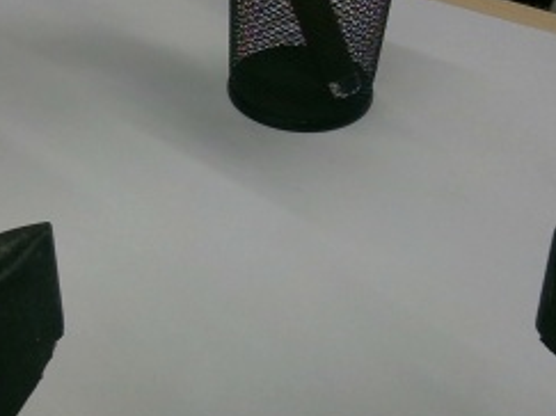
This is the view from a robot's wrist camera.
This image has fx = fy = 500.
Work out how far the surface at (101,334) is from the camera's viewpoint.
Answer: I'd estimate 17.4 cm.
between the surface at (461,243) and the surface at (451,33) which is further from camera
Answer: The surface at (451,33) lies farther out.
Camera-to-surface at (506,126) range?
Answer: Estimated at 27.9 cm.
How much larger is the depth of the surface at (28,12) than that of the surface at (124,293)?
Answer: The surface at (28,12) sits 15.9 cm further back.
Estimate depth: the surface at (376,204).
Answer: 23.0 cm or so.
The surface at (376,204) is how far from the surface at (506,126)?
Answer: I'd say 10.4 cm.
Work out how far the surface at (124,293) is from the surface at (28,12).
Answer: 26.4 cm or so.
